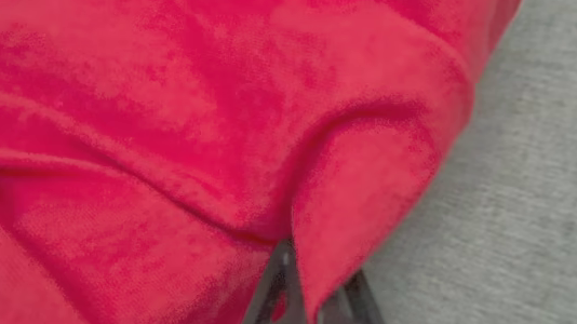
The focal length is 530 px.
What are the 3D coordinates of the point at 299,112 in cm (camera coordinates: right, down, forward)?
(0.2, -0.9, 10.0)

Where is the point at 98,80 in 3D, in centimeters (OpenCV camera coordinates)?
(-4.2, -1.8, 12.0)

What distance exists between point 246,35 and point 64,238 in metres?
0.056

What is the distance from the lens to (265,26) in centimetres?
11.4

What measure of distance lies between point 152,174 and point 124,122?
0.014m

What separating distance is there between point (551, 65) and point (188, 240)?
86 millimetres

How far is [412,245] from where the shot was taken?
10.0 centimetres

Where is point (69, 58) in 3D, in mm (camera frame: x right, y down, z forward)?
(-49, -23, 123)

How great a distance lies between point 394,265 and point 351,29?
4.6cm

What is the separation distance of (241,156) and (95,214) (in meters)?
0.032

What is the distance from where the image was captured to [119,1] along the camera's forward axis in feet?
0.423

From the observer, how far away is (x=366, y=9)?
0.107 meters

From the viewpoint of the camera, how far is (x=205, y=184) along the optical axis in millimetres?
110

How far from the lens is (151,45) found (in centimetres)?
12.2

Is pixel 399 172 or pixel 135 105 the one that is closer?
pixel 399 172

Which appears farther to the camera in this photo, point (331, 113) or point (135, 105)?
point (135, 105)

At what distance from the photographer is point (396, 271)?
0.320 feet

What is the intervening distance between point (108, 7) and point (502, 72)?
9.1 centimetres

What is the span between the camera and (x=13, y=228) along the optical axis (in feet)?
0.360

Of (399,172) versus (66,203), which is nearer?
(399,172)

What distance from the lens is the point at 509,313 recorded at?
8.8cm
